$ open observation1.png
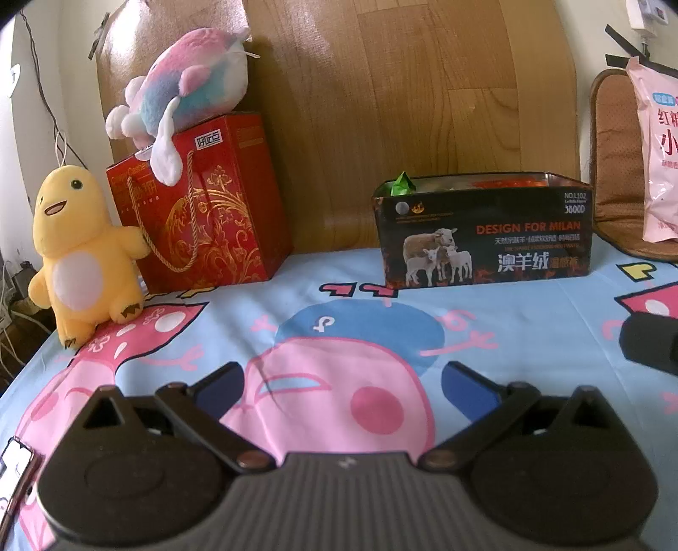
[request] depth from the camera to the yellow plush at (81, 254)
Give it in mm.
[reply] Estimated at 265 millimeters.
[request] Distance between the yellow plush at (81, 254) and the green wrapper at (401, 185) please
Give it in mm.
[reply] Estimated: 364 millimeters.
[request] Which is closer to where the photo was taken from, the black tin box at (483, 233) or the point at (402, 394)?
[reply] The point at (402, 394) is the nearer one.
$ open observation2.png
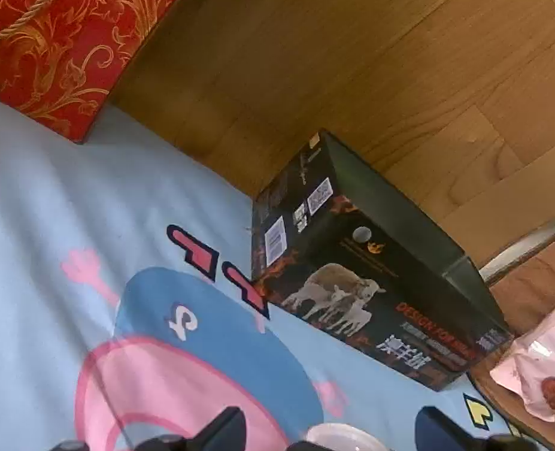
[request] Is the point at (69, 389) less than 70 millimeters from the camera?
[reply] No.
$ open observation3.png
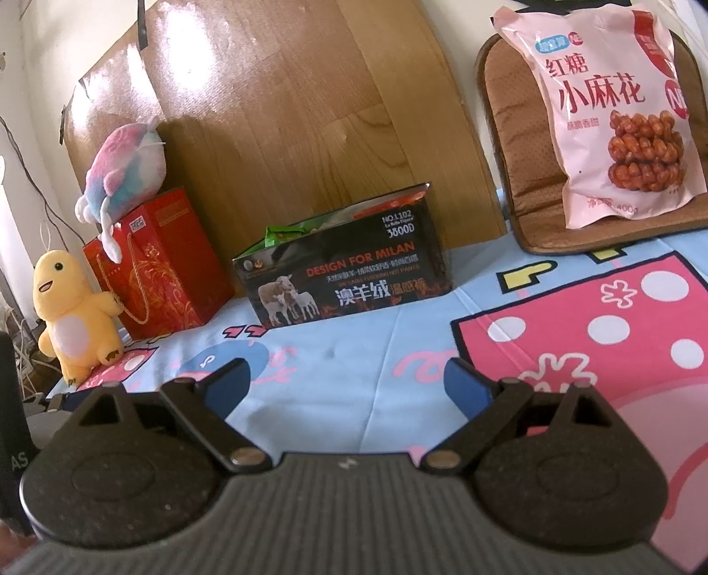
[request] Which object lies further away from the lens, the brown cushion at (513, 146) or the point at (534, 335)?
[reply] The brown cushion at (513, 146), by depth.
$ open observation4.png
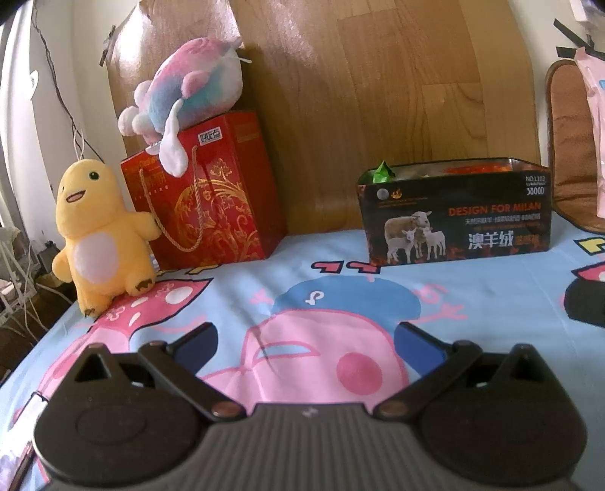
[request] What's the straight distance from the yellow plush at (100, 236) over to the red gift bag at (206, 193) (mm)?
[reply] 161 millimeters or so.
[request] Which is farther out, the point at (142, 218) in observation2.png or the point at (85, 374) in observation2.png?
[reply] The point at (142, 218) in observation2.png is the farther one.
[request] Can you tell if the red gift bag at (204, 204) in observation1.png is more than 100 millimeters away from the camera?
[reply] Yes.
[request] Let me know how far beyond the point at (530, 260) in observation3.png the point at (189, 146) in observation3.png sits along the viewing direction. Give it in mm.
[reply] Close to 173 millimeters.
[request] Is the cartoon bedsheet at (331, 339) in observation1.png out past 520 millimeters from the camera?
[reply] No.
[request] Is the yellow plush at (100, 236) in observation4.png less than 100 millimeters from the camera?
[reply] No.
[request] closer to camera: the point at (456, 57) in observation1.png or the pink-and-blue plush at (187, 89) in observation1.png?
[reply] It looks like the pink-and-blue plush at (187, 89) in observation1.png is nearer.
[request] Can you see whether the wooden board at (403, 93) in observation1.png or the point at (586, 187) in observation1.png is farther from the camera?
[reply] It would be the wooden board at (403, 93) in observation1.png.
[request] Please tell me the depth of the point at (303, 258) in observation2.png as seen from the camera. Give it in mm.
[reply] Roughly 263 millimeters.
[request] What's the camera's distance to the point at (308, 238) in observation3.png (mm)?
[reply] Depth: 283 millimeters.
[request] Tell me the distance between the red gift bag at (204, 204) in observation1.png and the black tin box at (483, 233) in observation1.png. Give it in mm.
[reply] Around 290 millimeters, point to point.
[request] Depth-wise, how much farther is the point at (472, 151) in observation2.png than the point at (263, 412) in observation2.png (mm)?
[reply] I'd say 180 millimeters.
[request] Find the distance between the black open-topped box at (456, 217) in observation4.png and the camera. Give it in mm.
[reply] 231 millimeters or so.
